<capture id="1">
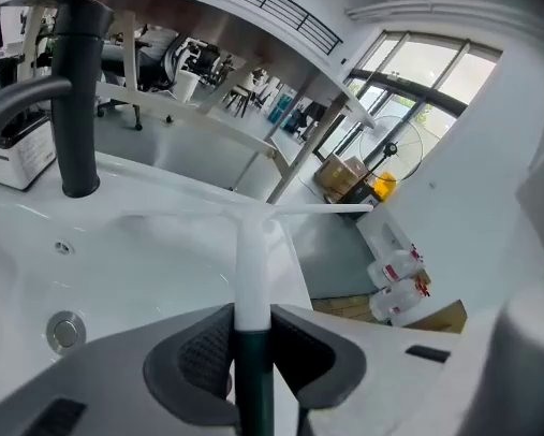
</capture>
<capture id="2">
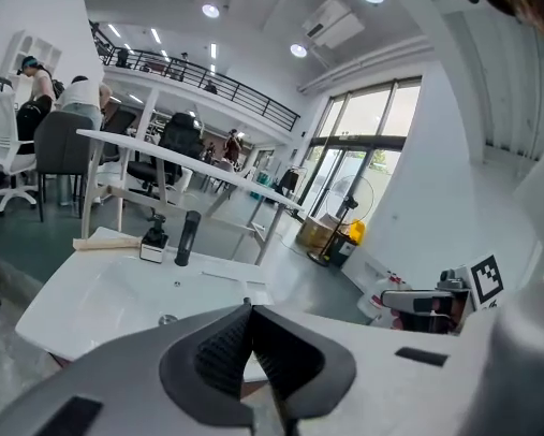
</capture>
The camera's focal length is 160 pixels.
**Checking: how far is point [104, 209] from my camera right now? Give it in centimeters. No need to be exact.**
Approx. 105 centimetres

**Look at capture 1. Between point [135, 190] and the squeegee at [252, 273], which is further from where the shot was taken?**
Point [135, 190]

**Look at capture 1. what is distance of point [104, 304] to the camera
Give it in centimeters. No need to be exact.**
Approx. 9 centimetres

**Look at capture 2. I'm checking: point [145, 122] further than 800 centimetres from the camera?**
Nope

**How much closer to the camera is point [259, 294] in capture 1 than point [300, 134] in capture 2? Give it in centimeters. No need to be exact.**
542 centimetres

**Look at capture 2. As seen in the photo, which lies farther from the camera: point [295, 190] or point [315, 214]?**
Point [295, 190]

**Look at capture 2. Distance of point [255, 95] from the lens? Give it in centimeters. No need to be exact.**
Approx. 511 centimetres

